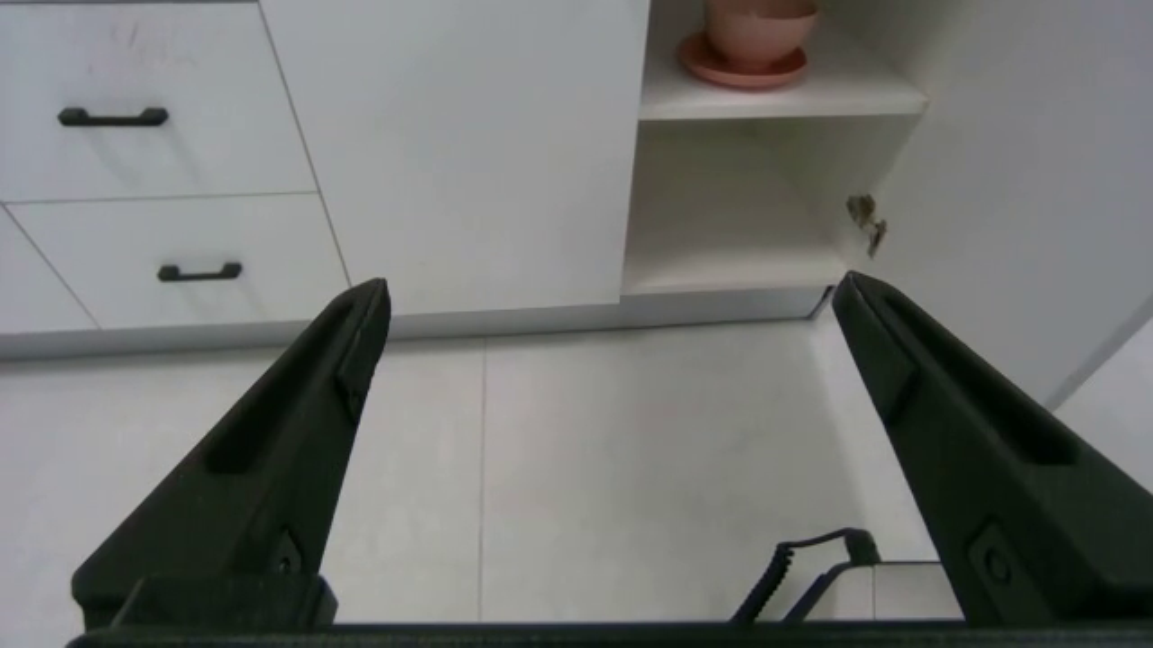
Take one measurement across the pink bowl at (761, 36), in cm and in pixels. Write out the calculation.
True size ≈ 11.9 cm
Edges: (708, 36), (806, 36)
Size in the image = 806 − 708 = 98 px
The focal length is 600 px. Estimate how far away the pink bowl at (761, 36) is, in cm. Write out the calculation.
Distance = focal length × true size ÷ size in the image = 600 × 11.9 ÷ 98 = 72.9 cm
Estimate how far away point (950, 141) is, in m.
0.71
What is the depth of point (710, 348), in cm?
96.0
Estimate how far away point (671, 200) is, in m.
1.02
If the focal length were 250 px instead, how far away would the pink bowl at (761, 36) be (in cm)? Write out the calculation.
Distance = focal length × true size ÷ size in the image = 250 × 11.9 ÷ 98 = 30.4 cm
